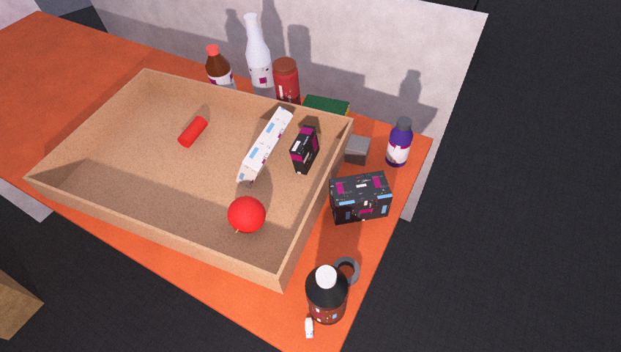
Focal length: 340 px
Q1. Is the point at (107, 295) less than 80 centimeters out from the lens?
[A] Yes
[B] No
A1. B

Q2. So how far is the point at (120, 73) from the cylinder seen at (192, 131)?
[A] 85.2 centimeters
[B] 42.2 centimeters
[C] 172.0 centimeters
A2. B

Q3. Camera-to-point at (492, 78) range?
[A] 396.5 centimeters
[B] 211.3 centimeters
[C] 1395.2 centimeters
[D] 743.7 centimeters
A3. B

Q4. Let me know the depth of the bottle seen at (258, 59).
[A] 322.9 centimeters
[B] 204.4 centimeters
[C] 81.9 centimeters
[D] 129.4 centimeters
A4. C

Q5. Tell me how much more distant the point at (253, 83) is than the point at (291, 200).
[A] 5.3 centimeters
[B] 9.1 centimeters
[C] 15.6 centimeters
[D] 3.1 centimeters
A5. C

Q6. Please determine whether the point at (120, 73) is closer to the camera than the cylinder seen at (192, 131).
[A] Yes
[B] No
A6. B

